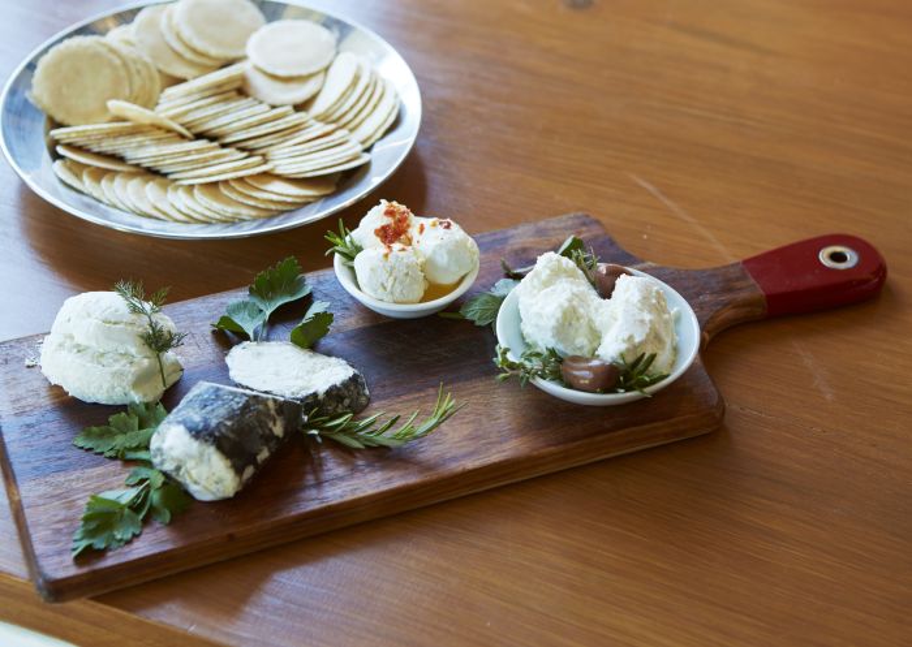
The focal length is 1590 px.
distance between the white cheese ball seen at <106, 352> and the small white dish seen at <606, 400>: 25.0 cm
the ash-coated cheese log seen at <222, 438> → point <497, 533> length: 14.0 cm
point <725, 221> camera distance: 95.6 cm
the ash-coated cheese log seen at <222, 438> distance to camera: 74.3 cm
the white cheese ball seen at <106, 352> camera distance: 79.2 cm
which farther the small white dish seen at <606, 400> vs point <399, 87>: point <399, 87>
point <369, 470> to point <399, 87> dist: 32.6 cm
